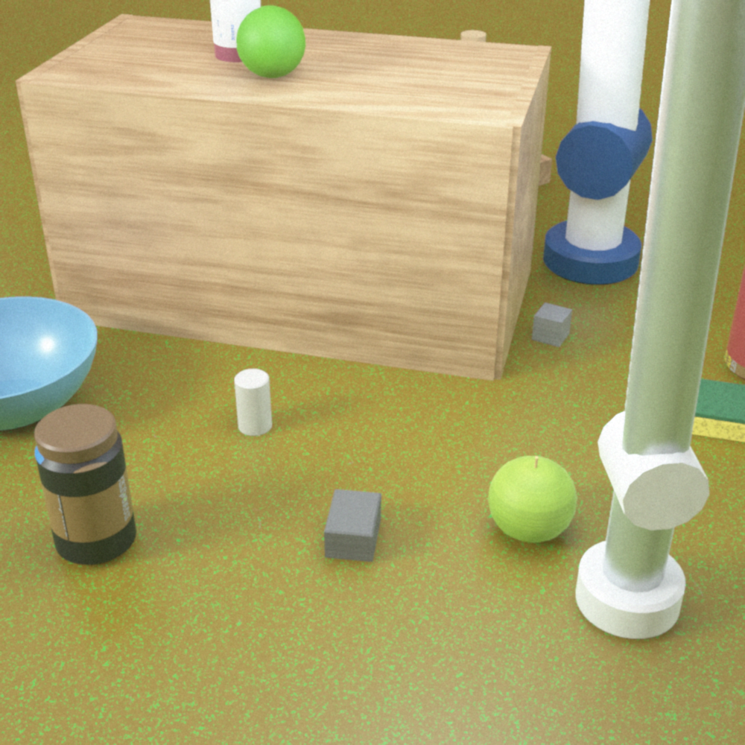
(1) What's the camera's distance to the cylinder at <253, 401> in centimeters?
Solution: about 99.4 centimetres
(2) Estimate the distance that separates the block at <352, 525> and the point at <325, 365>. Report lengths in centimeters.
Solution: about 28.3 centimetres
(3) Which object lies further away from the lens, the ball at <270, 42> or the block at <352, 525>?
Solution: the ball
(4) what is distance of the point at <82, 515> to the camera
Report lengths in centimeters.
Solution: about 83.7 centimetres
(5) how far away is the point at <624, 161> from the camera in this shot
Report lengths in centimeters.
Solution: about 117.1 centimetres
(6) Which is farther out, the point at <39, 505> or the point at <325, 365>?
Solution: the point at <325, 365>
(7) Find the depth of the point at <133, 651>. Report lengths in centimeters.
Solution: about 79.8 centimetres
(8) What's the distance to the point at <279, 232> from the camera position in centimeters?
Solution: about 106.2 centimetres
